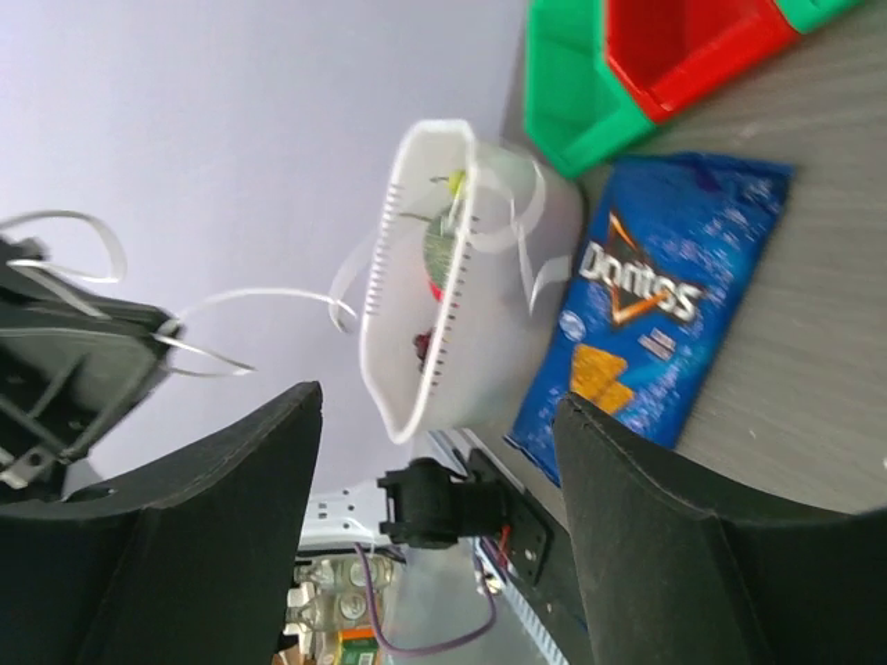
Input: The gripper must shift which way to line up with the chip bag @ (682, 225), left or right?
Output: I'd say right.
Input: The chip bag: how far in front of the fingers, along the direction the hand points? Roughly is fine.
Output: Estimated 232 mm.
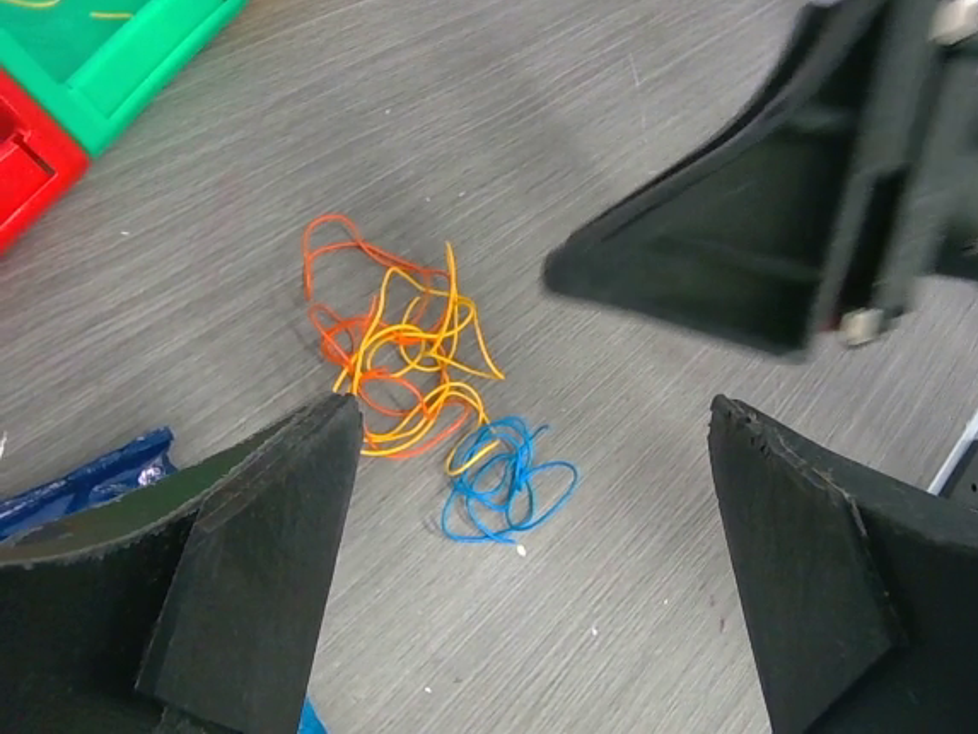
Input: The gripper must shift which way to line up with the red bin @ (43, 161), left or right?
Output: I'd say left.
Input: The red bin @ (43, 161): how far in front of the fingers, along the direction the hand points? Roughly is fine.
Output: Estimated 147 mm.
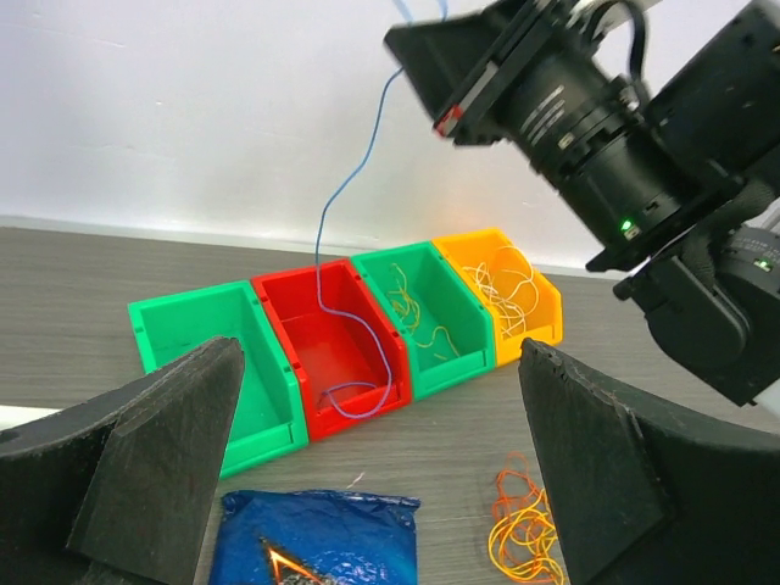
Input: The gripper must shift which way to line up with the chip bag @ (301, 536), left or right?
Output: I'd say left.
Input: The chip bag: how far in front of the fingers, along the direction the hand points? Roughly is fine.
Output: Estimated 17 mm.
